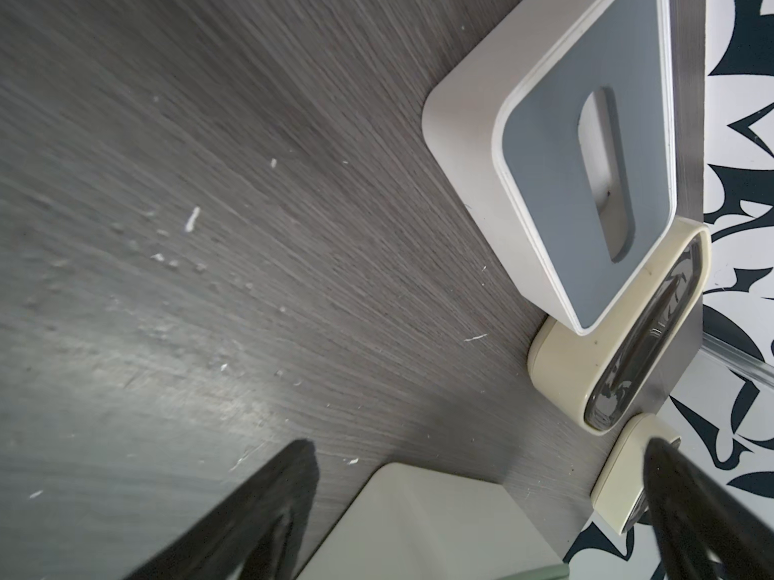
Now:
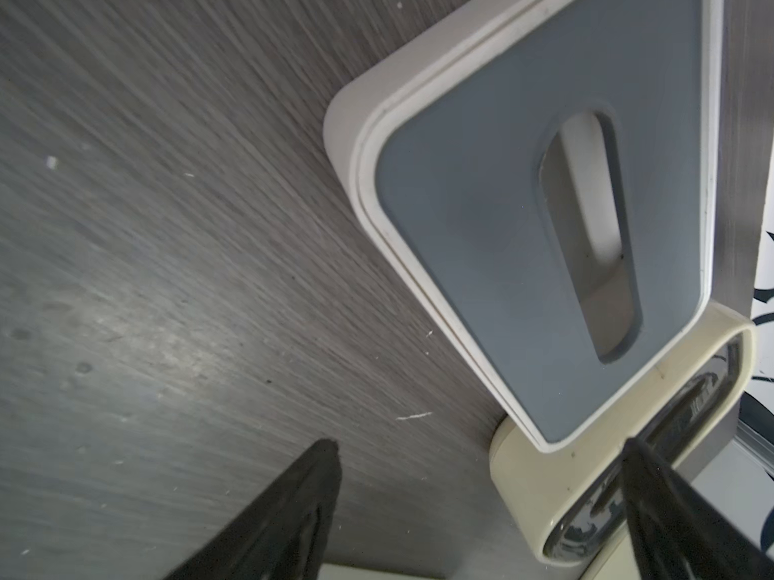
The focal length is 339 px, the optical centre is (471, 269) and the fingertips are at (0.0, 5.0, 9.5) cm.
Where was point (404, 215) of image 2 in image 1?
[514, 163]
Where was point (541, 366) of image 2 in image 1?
[579, 263]
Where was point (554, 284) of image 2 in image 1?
[585, 206]
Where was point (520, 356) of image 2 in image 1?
[568, 255]
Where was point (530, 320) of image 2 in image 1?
[573, 229]
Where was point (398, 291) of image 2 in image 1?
[464, 235]
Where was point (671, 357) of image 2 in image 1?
[655, 258]
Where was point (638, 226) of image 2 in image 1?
[629, 161]
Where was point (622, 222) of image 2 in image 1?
[616, 162]
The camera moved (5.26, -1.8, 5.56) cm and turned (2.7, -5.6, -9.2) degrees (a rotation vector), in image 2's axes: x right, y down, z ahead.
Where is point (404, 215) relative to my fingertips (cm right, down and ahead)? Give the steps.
Same point in image 1: (514, 163)
Lens distortion: small
Without the rotation = (514, 163) rotated by (-2.7, 5.6, 9.2) degrees = (563, 189)
Disparity in x = 563 - 404 = 159 px
Pixels from centre = 563 - 471 = 92 px
Depth = (focal length · move right - pixels from centre · move ahead) / disparity = (339 · 5.26 - 92 · 5.56) / 159 = (1783.14 - 511.52) / 159 = 1271.62 / 159 = 8.0 cm
Right of the camera = (x - centre x) · depth / focal length = (404 - 471) · 8.0 / 339 = -1.6 cm
Down from the camera = (y - centre y) · depth / focal length = (215 - 269) · 8.0 / 339 = -1.3 cm
From the fingertips = (right, down, depth) - fingertips = (-1.6, -1.3, 8.0) - (0.0, 5.0, 9.5) = (-1.6, -6.3, -1.5) cm
Between the fingers? no
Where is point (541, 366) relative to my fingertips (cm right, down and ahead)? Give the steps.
Same point in image 1: (579, 263)
Lens distortion: small
Without the rotation = (579, 263) rotated by (-2.7, 5.6, 9.2) degrees = (615, 300)
Disparity in x = 615 - 541 = 74 px
Pixels from centre = 615 - 471 = 144 px
Depth = (focal length · move right - pixels from centre · move ahead) / disparity = (339 · 5.26 - 144 · 5.56) / 74 = (1783.14 - 800.64) / 74 = 982.5 / 74 = 13.3 cm
Right of the camera ≈ 2.8 cm
Down from the camera ≈ 3.5 cm
From the fingertips = (right, down, depth) - fingertips = (2.8, 3.5, 13.3) - (0.0, 5.0, 9.5) = (2.8, -1.5, 3.8) cm
Between the fingers? no
